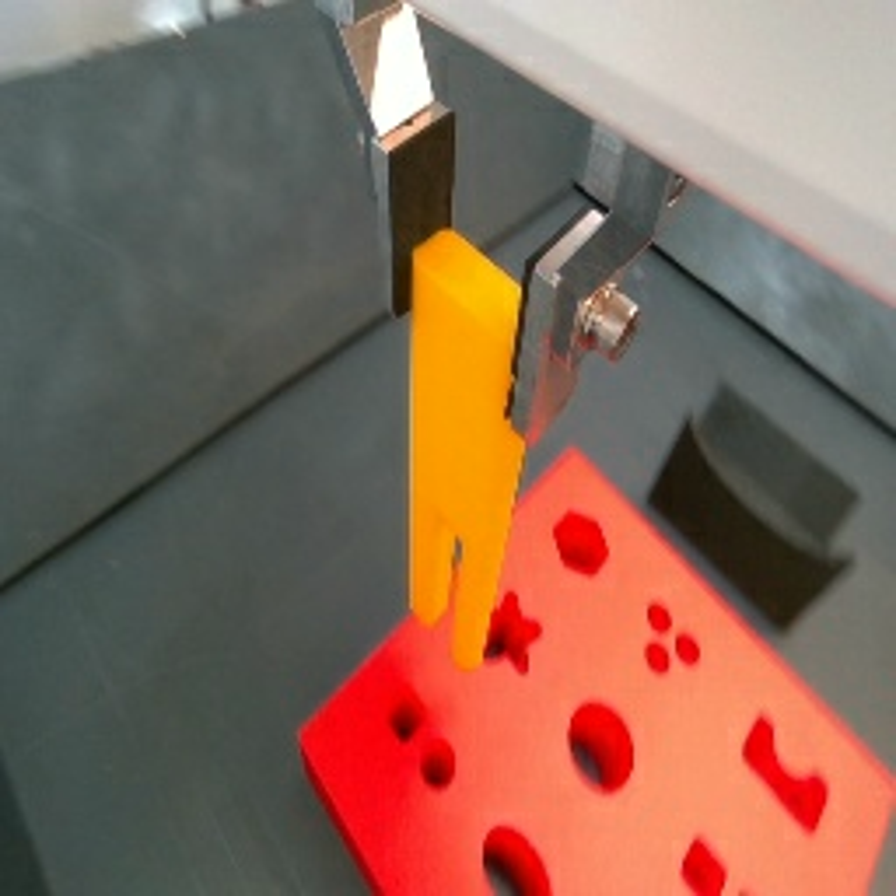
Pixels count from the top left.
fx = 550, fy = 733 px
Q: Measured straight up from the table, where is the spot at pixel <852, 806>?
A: 4.9 cm
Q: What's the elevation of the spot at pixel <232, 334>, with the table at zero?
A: 4.2 cm
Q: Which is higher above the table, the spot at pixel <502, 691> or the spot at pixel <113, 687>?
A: the spot at pixel <502, 691>
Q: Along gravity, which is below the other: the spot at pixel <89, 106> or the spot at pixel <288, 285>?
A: the spot at pixel <288, 285>
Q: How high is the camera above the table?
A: 33.9 cm
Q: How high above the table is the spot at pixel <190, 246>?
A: 8.4 cm
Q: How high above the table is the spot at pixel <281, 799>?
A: 0.0 cm
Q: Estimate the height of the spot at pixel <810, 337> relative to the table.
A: 1.7 cm
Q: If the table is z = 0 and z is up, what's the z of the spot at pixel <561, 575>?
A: 4.9 cm
